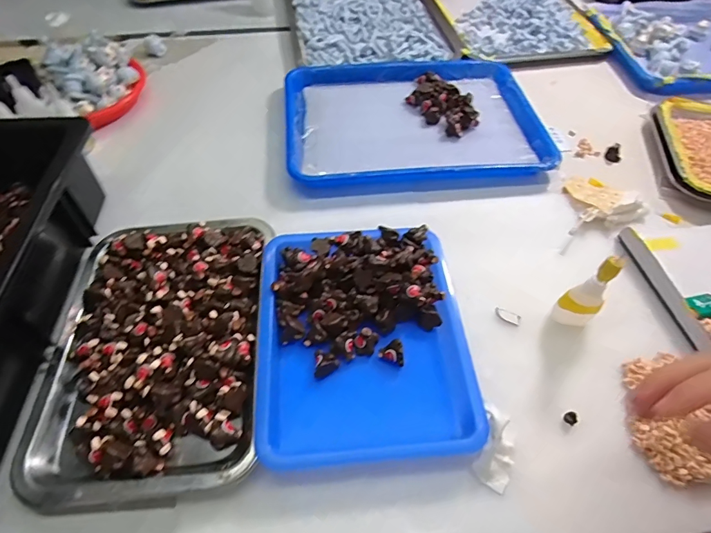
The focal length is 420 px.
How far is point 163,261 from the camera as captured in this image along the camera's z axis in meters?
0.402

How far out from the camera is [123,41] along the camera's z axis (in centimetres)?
70.8

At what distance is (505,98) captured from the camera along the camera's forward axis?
61.5cm

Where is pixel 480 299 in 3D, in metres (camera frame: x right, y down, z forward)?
(0.121, 0.032, 0.408)

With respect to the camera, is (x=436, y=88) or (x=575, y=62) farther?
(x=575, y=62)

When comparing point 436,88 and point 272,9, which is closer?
point 436,88

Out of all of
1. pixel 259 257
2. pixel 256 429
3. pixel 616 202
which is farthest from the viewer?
pixel 616 202

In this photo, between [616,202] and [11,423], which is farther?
[616,202]

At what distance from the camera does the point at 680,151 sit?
0.522 m

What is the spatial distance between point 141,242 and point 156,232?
0.064ft

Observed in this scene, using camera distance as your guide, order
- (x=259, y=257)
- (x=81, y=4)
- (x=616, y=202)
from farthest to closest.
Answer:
1. (x=81, y=4)
2. (x=616, y=202)
3. (x=259, y=257)

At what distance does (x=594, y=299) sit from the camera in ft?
1.205

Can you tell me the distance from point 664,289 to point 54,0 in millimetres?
1002

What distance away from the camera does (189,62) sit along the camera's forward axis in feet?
2.161

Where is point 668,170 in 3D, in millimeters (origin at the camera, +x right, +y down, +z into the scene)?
(376, -116, 504)

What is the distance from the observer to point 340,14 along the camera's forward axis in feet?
2.403

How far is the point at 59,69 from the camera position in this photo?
0.569m

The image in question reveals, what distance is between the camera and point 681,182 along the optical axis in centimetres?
49.5

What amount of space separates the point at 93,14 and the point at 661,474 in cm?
99.0

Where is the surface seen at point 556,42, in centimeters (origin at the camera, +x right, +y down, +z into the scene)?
(33.4, -37.4, 70.0)

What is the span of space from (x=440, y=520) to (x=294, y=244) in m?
0.267

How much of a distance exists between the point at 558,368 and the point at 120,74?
65.4cm

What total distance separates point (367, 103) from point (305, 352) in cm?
39.6
